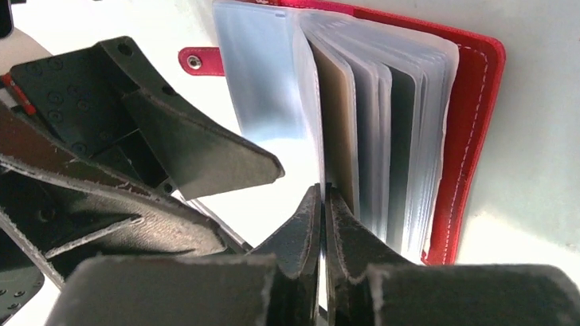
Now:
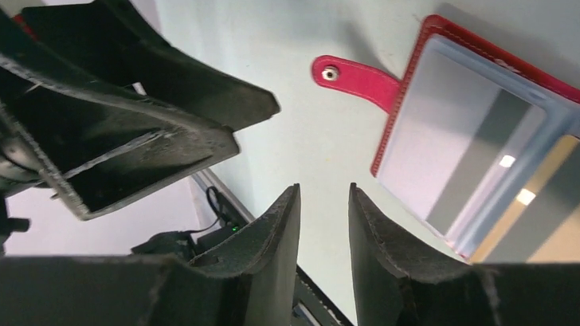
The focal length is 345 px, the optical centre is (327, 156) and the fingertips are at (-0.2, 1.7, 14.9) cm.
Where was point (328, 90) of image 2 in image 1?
[196, 77]
